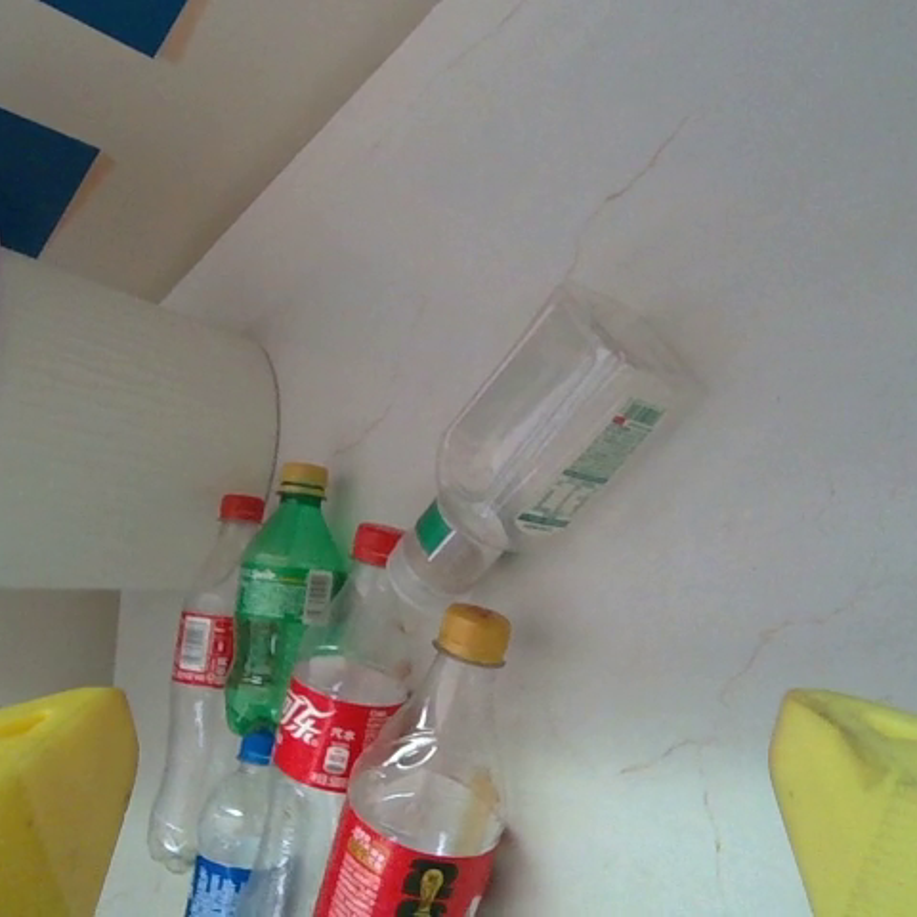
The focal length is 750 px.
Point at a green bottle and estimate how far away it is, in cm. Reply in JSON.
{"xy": [291, 574], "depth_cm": 43.4}
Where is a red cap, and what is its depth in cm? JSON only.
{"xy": [377, 539], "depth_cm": 38.1}
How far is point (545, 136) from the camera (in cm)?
40.0
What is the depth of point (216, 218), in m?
0.752
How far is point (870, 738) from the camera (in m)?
0.076
